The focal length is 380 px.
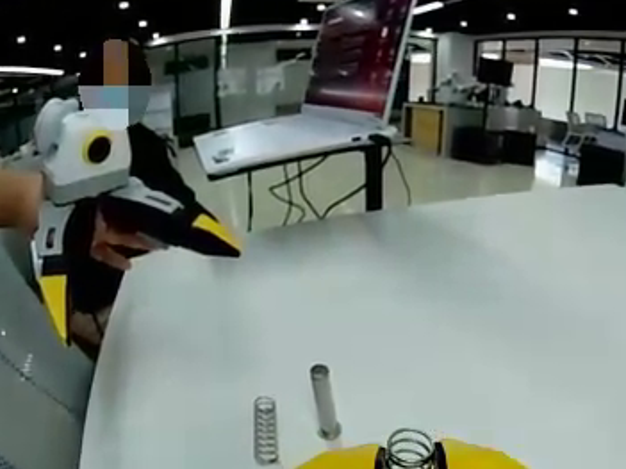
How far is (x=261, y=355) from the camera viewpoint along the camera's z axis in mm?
319

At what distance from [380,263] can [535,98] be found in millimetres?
6237

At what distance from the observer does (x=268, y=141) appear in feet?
1.737

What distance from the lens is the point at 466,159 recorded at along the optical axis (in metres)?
4.817

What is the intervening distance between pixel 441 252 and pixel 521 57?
6421mm

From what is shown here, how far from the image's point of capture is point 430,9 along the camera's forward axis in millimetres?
5106

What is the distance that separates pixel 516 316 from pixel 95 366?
0.432 m

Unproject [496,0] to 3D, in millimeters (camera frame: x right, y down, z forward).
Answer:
(2547, -3757, 4578)

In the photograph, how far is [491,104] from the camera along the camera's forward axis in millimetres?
4720

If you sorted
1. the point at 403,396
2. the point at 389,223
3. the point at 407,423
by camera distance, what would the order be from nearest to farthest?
1. the point at 407,423
2. the point at 403,396
3. the point at 389,223

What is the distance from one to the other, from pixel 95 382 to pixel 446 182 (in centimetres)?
399.0

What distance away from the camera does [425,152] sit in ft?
16.686

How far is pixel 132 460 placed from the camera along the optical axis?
0.216 metres

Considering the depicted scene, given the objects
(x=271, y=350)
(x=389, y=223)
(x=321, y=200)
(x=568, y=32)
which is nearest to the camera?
(x=271, y=350)

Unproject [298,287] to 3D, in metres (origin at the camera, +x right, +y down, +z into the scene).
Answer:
(-0.017, 0.060, 0.427)

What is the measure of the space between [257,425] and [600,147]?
15.808 feet

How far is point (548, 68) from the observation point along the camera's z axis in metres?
4.931

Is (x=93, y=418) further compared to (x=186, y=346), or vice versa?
(x=186, y=346)

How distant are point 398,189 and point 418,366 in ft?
11.286

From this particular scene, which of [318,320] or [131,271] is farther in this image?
[131,271]

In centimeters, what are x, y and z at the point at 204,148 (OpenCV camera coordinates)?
(-17.1, -13.3, 56.1)

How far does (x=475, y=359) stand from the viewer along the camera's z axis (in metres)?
0.282

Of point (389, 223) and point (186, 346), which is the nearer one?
point (186, 346)
